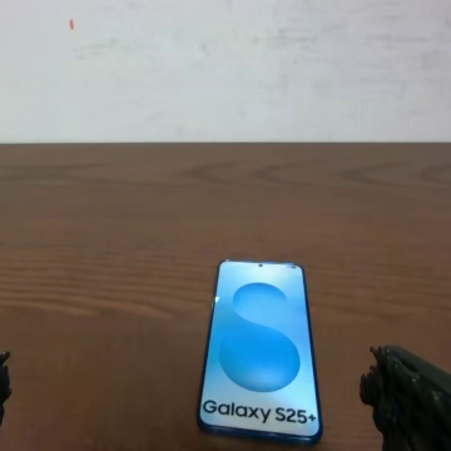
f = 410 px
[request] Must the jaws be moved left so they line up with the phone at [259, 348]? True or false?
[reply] false
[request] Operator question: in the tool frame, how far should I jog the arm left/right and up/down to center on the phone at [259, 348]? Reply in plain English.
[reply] Go 5 cm right and 13 cm down.
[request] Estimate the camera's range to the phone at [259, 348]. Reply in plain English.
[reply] Approximately 29 cm.
